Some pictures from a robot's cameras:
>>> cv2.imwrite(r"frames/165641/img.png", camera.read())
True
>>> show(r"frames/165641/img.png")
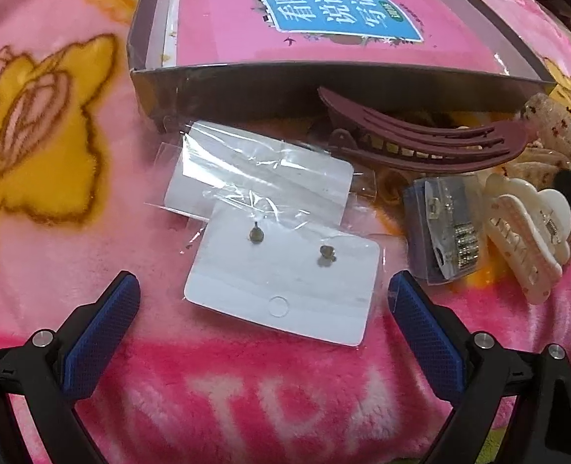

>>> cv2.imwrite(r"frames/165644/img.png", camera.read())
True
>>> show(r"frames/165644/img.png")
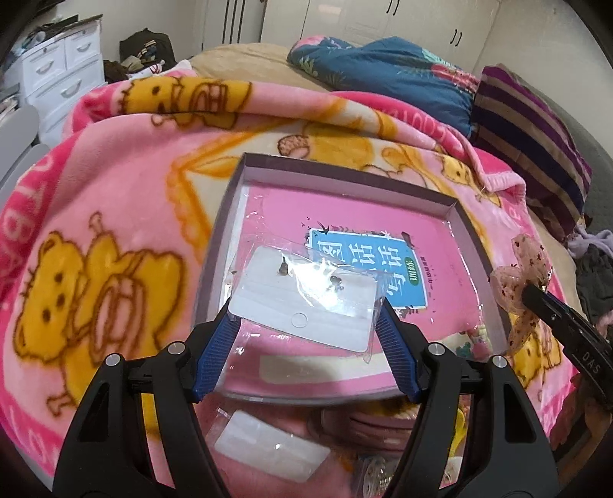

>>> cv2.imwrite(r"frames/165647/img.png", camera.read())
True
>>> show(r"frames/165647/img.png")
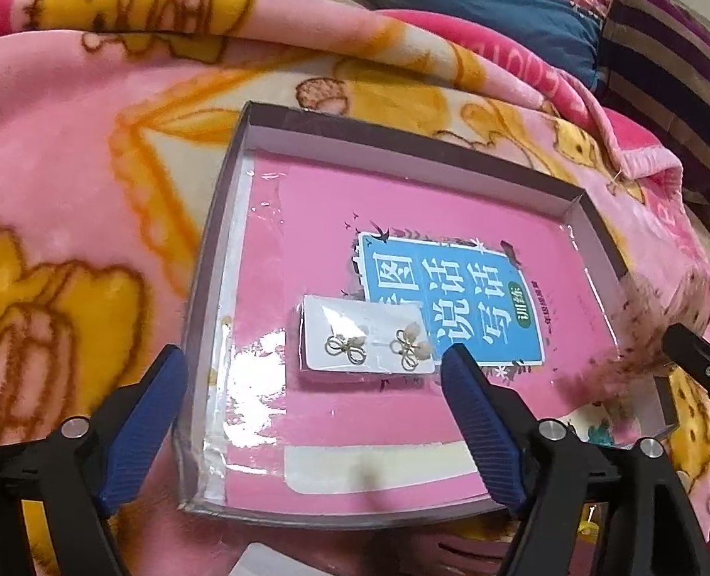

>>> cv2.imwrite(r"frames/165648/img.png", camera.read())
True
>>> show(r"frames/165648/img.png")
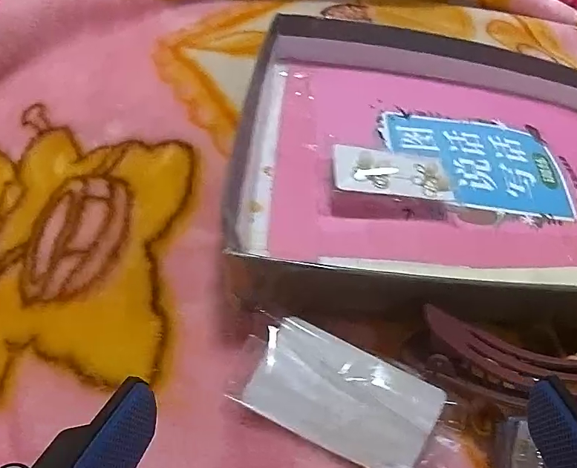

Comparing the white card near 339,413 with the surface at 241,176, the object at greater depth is the surface at 241,176.
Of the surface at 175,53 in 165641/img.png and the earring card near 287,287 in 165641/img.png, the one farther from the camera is the surface at 175,53 in 165641/img.png.
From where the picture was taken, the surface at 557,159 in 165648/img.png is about 28.4 centimeters away.
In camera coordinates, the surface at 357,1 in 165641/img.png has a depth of 19.9 centimeters.
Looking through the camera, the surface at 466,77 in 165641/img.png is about 13.1 centimeters away.
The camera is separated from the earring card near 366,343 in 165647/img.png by 18.1 centimeters.
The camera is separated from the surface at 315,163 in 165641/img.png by 12.0 centimeters.
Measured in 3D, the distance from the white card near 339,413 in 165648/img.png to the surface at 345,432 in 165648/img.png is 0.8 centimeters.
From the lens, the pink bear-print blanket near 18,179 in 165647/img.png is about 16.9 centimeters away.
